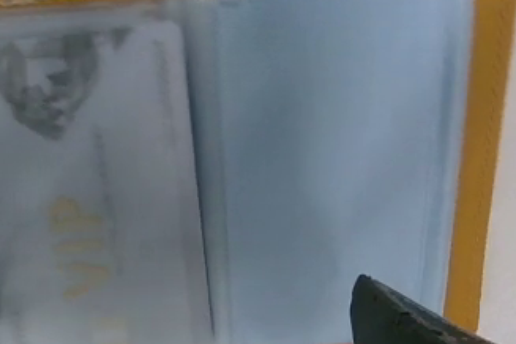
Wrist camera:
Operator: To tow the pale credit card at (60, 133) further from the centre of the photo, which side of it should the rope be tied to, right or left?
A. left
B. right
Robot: A
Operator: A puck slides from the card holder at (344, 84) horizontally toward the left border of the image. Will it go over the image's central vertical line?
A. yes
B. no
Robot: A
